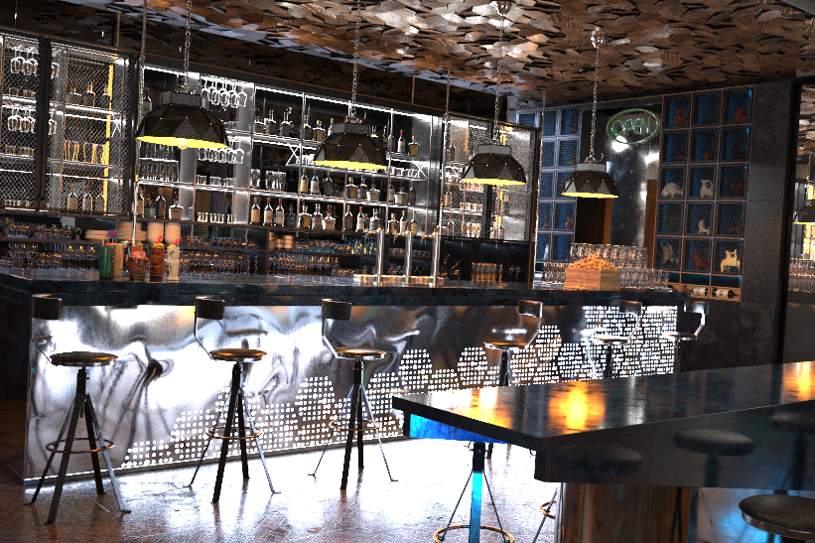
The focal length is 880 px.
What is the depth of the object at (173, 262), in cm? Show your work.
Endpoints: (176, 239), (175, 281)
Physical size ≈ 26.5 cm
Size in the image = √((176 - 175)² + (281 - 239)²) = 42 px
Depth = focal length × physical size / size in the image = 880 × 26.5 / 42 = 555.2 cm
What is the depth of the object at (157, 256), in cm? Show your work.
Endpoints: (158, 236), (156, 281)
Physical size ≈ 29.5 cm
Size in the image = √((158 - 156)² + (281 - 236)²) = 45 px
Depth = focal length × physical size / size in the image = 880 × 29.5 / 45 = 576.9 cm
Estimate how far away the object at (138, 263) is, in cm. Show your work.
Endpoints: (139, 244), (136, 281)
Physical size ≈ 22.9 cm
Size in the image = √((139 - 136)² + (281 - 244)²) = 37 px
Depth = focal length × physical size / size in the image = 880 × 22.9 / 37 = 544.6 cm
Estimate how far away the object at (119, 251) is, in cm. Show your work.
Endpoints: (116, 228), (122, 278)
Physical size ≈ 31.7 cm
Size in the image = √((122 - 116)² + (278 - 228)²) = 50 px
Depth = focal length × physical size / size in the image = 880 × 31.7 / 50 = 557.9 cm
